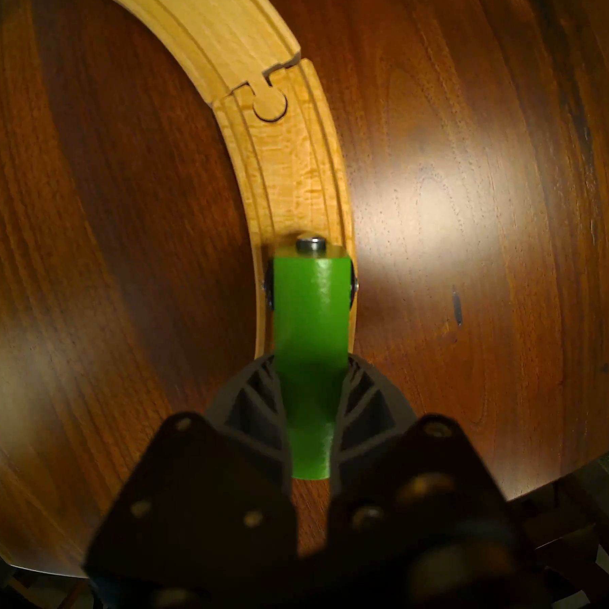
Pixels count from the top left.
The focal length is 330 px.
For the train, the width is 23 millimeters.
